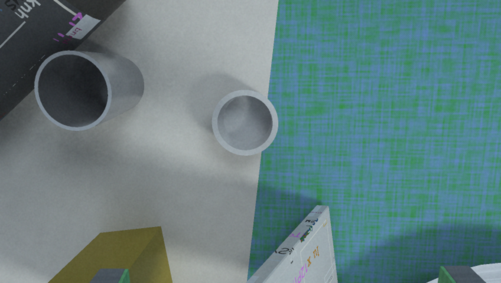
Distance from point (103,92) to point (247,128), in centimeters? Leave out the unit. 8
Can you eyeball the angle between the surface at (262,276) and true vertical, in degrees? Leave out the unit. 0
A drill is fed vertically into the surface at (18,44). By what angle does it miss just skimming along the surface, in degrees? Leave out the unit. 47
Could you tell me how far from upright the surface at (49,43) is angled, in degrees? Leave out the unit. 27
